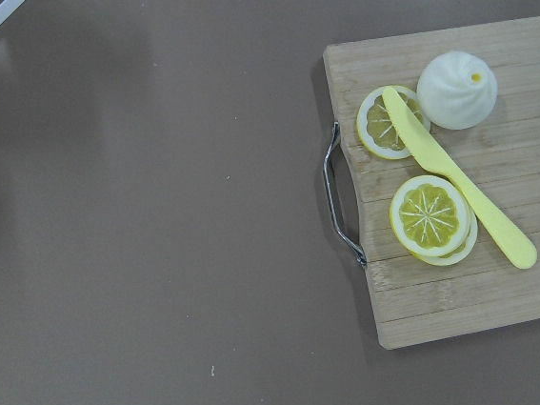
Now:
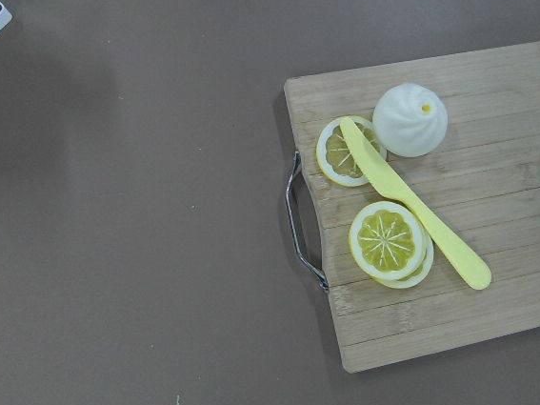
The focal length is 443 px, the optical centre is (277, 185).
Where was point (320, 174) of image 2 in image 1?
[360, 146]
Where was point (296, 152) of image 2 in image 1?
[335, 123]
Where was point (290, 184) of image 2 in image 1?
[327, 156]
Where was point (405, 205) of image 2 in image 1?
[449, 179]
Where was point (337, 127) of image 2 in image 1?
[379, 97]
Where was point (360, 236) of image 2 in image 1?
[402, 211]
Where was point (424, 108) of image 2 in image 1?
[474, 77]
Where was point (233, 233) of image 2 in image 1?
[269, 206]
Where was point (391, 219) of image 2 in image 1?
[435, 194]
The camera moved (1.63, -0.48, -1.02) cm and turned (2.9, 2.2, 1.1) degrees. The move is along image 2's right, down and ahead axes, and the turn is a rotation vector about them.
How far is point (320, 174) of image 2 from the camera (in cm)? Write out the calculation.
Match in image 1: (360, 146)
Lens distortion: small
With the camera's turn undone = (360, 146) rotated by (-2.9, -2.2, -1.1) degrees = (342, 167)
Parallax in x = 342 - 320 = 22 px
Pixels from centre = 342 - 277 = 65 px
Depth = (focal length * move right - pixels from centre * move ahead) / parallax = (443 * 1.63 - 65 * (-1.02)) / 22 = (722.09 - (-66.3)) / 22 = 788.39 / 22 = 35.8 cm
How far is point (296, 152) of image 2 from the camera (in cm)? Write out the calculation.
Match in image 1: (335, 123)
Lens distortion: small
With the camera's turn undone = (335, 123) rotated by (-2.9, -2.2, -1.1) degrees = (317, 145)
Parallax in x = 317 - 296 = 21 px
Pixels from centre = 317 - 277 = 40 px
Depth = (focal length * move right - pixels from centre * move ahead) / parallax = (443 * 1.63 - 40 * (-1.02)) / 21 = (722.09 - (-40.8)) / 21 = 762.89 / 21 = 36.3 cm
